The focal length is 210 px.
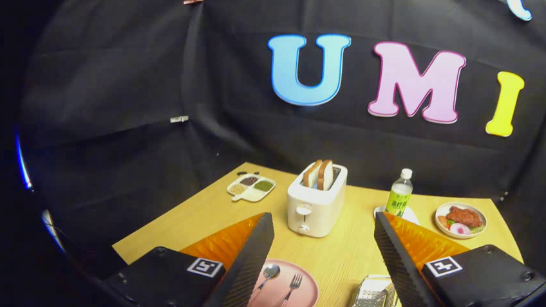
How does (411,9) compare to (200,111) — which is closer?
(411,9)

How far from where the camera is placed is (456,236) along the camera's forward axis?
0.394 meters

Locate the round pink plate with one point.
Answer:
(301,305)

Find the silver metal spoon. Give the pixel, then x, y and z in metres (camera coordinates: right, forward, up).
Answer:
(267, 275), at (-0.036, 0.415, -0.323)

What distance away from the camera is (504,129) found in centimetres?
42.4

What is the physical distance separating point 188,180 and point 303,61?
35.34 inches

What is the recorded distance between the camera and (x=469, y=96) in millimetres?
465

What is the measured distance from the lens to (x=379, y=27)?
0.524 meters

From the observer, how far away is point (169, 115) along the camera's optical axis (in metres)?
0.931

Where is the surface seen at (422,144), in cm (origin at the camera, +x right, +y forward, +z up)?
(53.5, 62.4, 2.7)

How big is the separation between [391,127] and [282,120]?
0.422 metres

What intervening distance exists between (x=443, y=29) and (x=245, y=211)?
994 millimetres

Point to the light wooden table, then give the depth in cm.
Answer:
(337, 259), 46.2 cm

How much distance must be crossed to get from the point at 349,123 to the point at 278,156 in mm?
353

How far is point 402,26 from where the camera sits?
0.484 metres

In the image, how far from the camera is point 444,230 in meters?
0.432

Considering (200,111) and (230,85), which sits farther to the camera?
(200,111)

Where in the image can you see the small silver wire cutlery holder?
(372, 297)

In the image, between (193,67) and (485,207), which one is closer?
(485,207)

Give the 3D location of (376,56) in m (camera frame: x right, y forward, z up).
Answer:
(0.333, 0.576, 0.378)

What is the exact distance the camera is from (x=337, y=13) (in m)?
0.567
